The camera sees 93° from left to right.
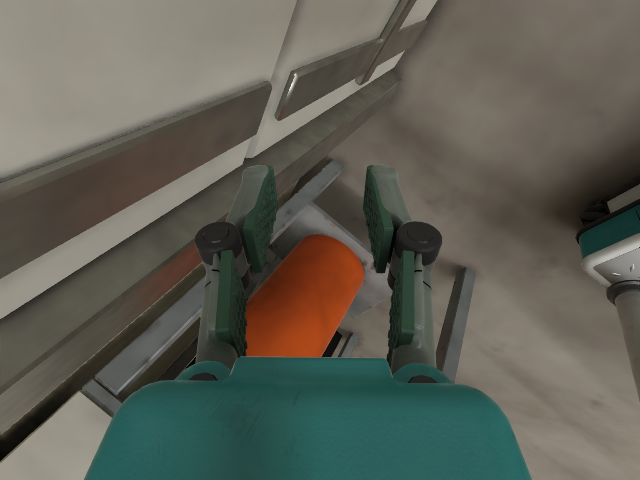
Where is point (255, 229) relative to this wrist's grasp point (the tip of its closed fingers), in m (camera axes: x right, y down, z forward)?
(-0.023, 0.012, -0.027)

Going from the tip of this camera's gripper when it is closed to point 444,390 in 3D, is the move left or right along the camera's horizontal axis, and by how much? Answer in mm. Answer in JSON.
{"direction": "right", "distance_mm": 22}

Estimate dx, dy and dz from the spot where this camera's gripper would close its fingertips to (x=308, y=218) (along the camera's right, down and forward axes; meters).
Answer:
(-0.034, -0.048, 0.757)

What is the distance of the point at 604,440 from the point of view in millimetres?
1191

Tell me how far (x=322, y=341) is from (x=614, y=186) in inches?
30.43

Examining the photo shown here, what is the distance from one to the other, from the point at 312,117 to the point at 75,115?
0.37 meters

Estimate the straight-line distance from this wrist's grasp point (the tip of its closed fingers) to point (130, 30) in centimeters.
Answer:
12.1

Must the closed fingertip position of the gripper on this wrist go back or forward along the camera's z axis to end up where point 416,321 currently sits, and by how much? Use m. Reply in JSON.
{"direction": "back", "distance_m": 0.057}

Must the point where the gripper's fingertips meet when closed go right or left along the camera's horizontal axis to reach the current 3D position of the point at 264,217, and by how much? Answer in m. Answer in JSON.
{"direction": "left", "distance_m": 0.022}

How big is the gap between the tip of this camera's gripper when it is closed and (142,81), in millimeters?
125

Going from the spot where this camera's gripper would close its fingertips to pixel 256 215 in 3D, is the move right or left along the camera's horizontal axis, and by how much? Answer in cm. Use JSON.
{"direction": "left", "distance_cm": 2.3}

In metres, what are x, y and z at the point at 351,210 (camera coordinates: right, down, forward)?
(0.116, -0.109, 1.122)

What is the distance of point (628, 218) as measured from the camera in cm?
59.1

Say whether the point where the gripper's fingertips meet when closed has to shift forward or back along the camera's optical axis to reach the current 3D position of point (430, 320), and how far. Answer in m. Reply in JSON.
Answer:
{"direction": "back", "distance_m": 0.048}

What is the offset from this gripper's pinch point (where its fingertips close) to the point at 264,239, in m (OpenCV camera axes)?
(-0.022, 0.015, -0.012)

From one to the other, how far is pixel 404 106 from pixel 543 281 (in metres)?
0.67

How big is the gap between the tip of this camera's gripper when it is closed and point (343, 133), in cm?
50.0

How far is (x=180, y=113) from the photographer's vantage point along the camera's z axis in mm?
211

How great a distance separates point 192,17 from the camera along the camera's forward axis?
0.545ft

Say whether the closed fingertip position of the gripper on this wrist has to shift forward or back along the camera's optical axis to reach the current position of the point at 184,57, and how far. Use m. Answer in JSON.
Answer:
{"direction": "forward", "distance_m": 0.045}
